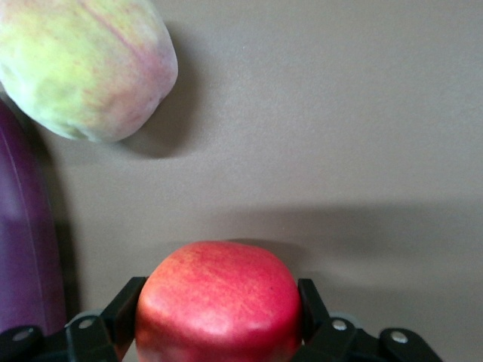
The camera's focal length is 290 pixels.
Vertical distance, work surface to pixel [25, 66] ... 75 mm.
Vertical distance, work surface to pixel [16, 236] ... 30 mm.
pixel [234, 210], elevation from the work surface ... 0 mm.
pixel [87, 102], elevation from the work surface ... 64 mm.
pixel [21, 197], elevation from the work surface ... 27 mm.
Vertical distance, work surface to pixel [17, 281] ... 30 mm.
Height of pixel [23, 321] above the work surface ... 30 mm.
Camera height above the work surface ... 172 mm.
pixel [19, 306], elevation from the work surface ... 30 mm.
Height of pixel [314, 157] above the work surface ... 0 mm.
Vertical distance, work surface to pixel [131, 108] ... 51 mm.
